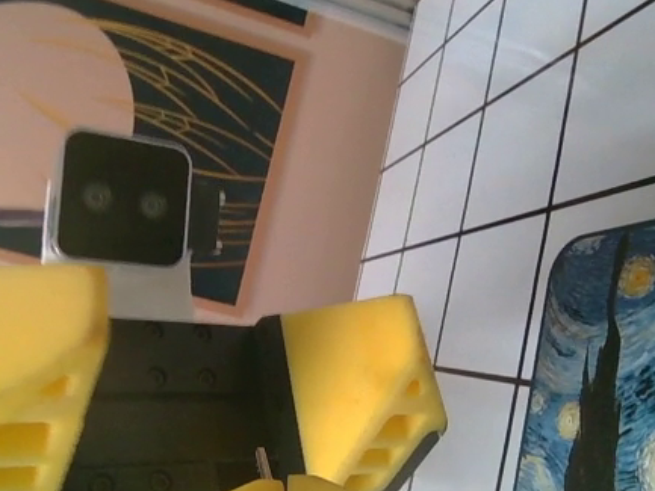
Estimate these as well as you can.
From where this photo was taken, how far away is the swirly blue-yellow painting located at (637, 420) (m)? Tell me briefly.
Approximately 0.161 m.
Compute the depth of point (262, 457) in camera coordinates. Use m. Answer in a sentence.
I'd estimate 0.174 m.
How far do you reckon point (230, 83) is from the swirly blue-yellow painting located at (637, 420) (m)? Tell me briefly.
Around 0.627 m.
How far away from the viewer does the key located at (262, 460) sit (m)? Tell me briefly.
Somewhere near 0.174 m.
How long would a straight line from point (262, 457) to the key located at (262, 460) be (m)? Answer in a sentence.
I get 0.001 m.
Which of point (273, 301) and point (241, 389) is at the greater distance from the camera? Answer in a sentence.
Point (273, 301) is further away.
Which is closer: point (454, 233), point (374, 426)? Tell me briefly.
Point (374, 426), I think.
